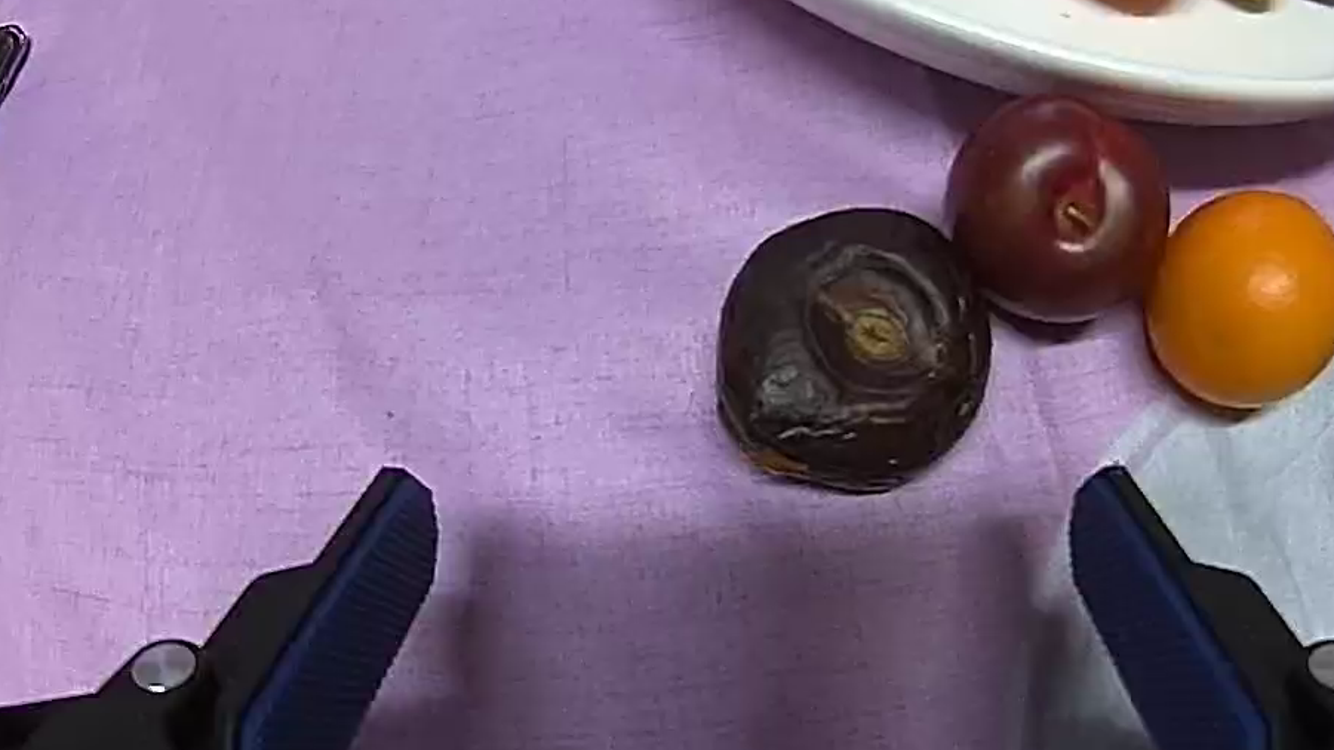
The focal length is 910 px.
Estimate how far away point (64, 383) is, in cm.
14.6
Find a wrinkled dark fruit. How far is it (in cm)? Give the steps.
Location: (857, 346)
Edge pixels: (853, 209), (853, 491)
Size in pixels = 491 - 209 = 282 px
Actual size ≈ 4.5 cm
Depth = focal length * actual size / size in pixels = 910 * 4.5 / 282 = 14.5 cm
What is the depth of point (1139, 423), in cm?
14.9
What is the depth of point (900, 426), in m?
0.130
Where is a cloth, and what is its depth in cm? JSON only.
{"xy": [389, 140], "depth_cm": 18.0}
